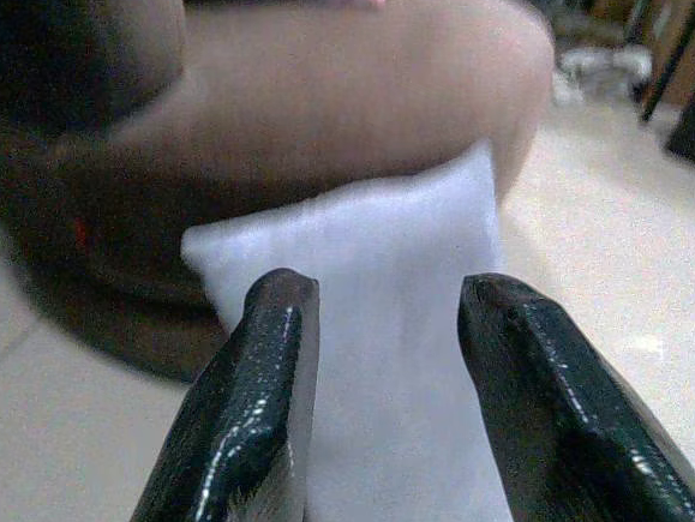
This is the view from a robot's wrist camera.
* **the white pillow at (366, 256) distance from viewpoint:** 0.350 m
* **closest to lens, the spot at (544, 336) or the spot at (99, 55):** the spot at (544, 336)
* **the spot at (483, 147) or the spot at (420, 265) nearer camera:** the spot at (420, 265)
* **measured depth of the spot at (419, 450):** 0.373 m
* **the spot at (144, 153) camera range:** 0.399 m
